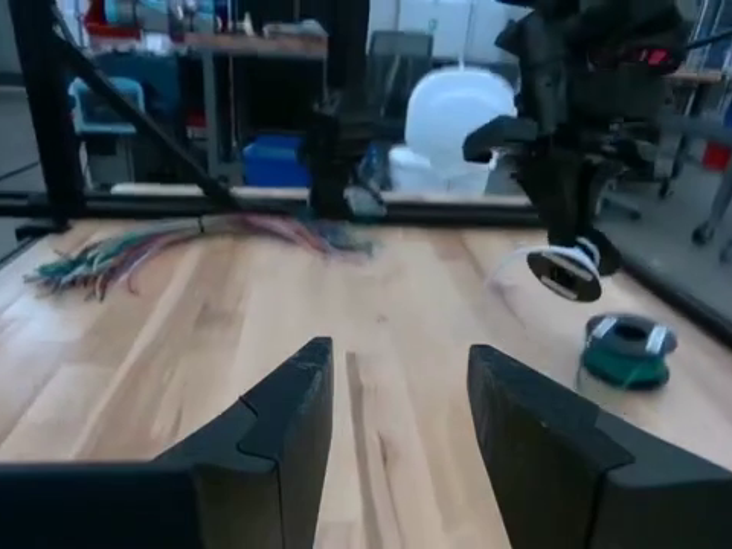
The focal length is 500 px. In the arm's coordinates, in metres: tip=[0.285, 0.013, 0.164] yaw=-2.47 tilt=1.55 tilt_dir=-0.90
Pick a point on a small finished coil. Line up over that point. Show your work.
Small finished coil: pixel (629, 346)
Spot straight below the gripper: below the image
Gap right in the image ≈ 0.207 m
Gap up in the image ≈ 0.246 m
Image right, in the arm's axes = (cos(yaw), sin(yaw)) = (cos(-2.47), sin(-2.47)) = (-0.783, -0.622)
Image up, in the arm's axes = (-sin(yaw), cos(yaw)) = (0.622, -0.783)
Move = gap right × image right + gap up × image up = 0.207 × (-0.783, -0.622) + 0.246 × (0.622, -0.783) = (-0.009, -0.321) m
Target = tip + move = (0.285, 0.013) + (-0.009, -0.321) = (0.276, -0.308) m
Length of the move = √((-0.009)² + (-0.321)²) = 0.321 m
Already lined up (within 0.02 m)? 0.321 ≥ 0.02, so no
